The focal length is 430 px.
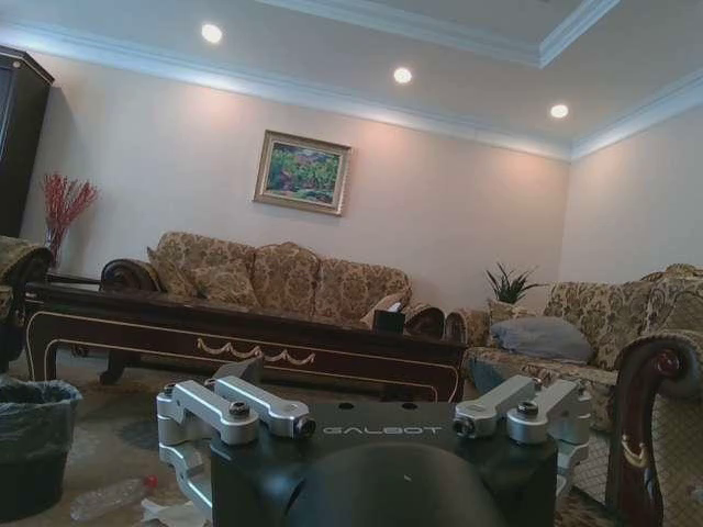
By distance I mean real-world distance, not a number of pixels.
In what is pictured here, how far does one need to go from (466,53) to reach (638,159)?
62.91 inches

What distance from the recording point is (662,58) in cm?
275.8

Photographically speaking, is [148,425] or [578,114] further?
[578,114]

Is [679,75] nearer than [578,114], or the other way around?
[679,75]

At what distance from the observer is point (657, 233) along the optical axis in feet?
9.84

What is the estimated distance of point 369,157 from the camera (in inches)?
149.24

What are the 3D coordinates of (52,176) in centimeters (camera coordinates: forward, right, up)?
(314.6, -217.9, 67.1)

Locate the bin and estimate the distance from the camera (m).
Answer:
(34, 450), 0.952 m

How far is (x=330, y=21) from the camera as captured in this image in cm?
285.9

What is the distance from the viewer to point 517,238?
3.95 meters

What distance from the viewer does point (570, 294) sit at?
8.551 ft

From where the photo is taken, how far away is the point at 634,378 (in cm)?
134.2

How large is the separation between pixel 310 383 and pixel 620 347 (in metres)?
1.71

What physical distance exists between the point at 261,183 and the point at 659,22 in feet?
9.39

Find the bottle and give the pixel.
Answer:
(108,496)

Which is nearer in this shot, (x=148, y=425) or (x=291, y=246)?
(x=148, y=425)

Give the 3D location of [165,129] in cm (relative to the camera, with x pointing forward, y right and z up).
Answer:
(353.0, -149.8, 114.1)

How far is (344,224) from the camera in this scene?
12.183 feet

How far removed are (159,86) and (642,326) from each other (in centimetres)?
378.7
